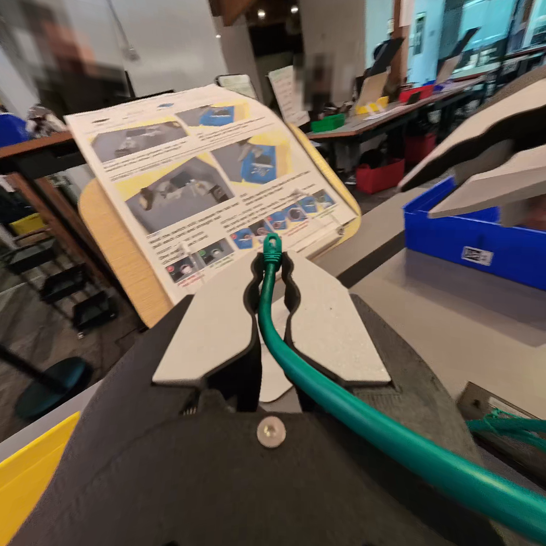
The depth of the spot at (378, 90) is 224.4 cm.
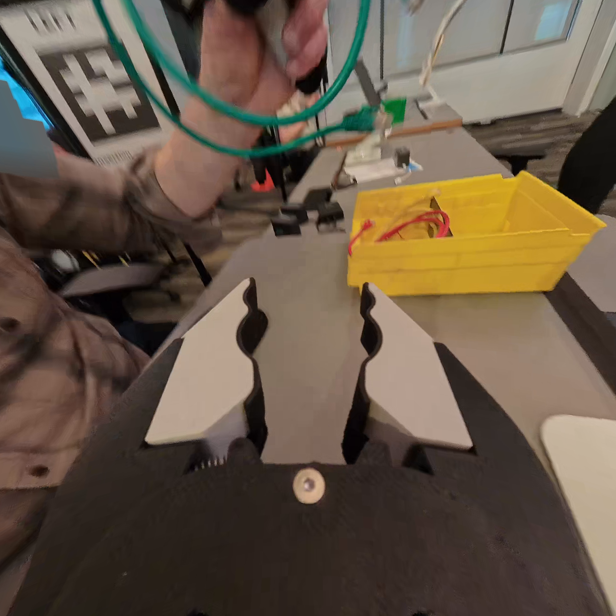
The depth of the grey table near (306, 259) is 55.6 cm.
